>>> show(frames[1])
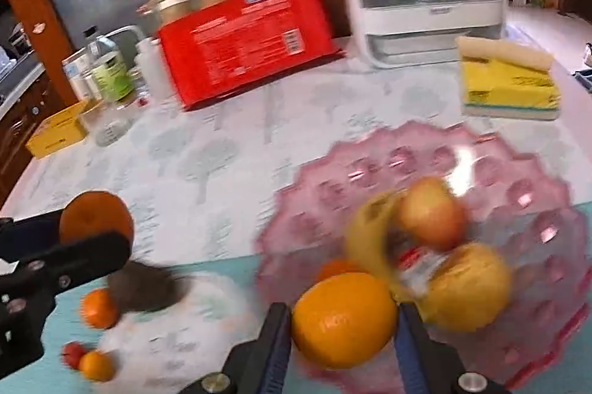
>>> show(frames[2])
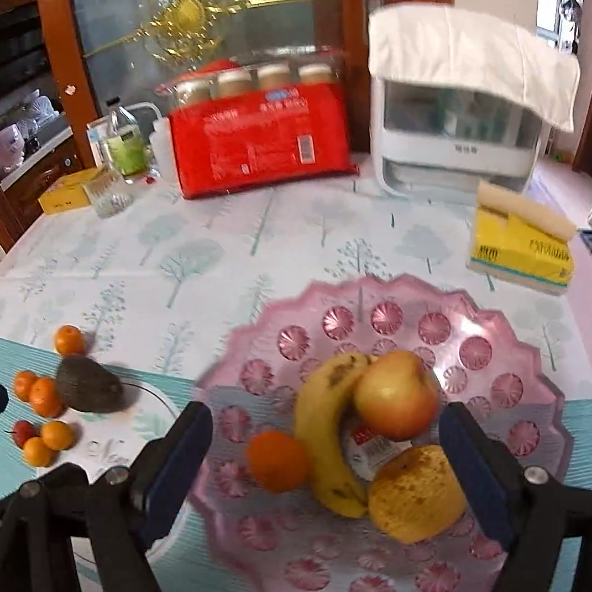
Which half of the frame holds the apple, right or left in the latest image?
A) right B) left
A)
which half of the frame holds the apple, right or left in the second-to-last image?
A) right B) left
A)
